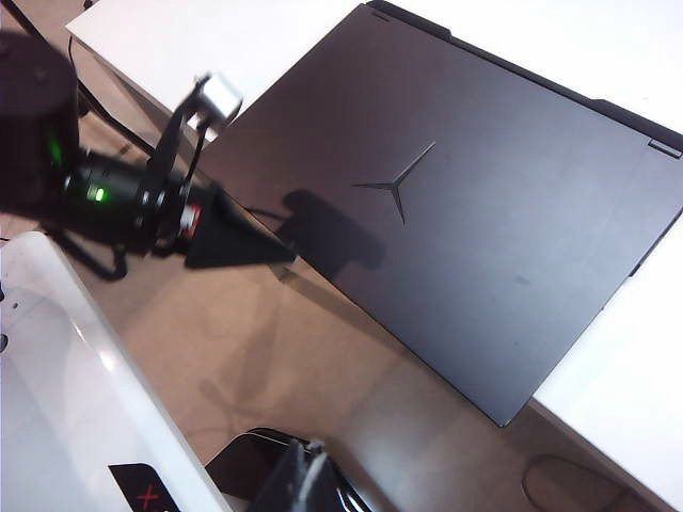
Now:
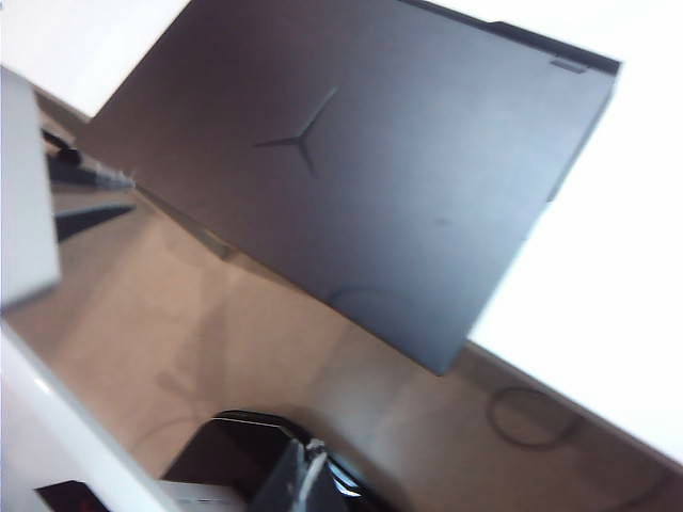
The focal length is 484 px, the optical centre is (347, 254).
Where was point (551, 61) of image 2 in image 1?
[648, 143]
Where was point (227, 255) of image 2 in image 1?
[285, 277]
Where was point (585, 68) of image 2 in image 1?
[679, 154]
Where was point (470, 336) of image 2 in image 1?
[537, 395]
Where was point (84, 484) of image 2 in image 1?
[152, 468]
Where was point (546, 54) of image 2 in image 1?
[644, 136]
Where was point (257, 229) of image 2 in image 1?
[344, 260]
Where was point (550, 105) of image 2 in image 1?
[641, 185]
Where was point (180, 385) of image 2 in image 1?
[221, 394]
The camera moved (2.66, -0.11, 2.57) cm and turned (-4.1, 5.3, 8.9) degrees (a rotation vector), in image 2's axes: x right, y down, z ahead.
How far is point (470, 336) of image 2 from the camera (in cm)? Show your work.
In image 1: (537, 395)
Lens distortion: small
Corrected for the turn = (537, 395) rotated by (4.1, -5.3, -8.9) degrees = (500, 328)
Shift in x = 500 - 470 = 30 px
Pixels from centre = 500 - 347 = 153 px
Depth = (focal length * move right - pixels from centre * move ahead) / shift = (484 * 2.66 - 153 * 2.57) / 30 = (1287.44 - 393.21) / 30 = 894.23 / 30 = 29.8 cm
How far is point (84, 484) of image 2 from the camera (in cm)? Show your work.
In image 1: (152, 468)
Lens distortion: small
Corrected for the turn = (152, 468) rotated by (4.1, -5.3, -8.9) degrees = (139, 466)
Shift in x = 139 - 84 = 55 px
Pixels from centre = 139 - 347 = -208 px
Depth = (focal length * move right - pixels from centre * move ahead) / shift = (484 * 2.66 - (-208) * 2.57) / 55 = (1287.44 - (-534.56)) / 55 = 1822 / 55 = 33.1 cm
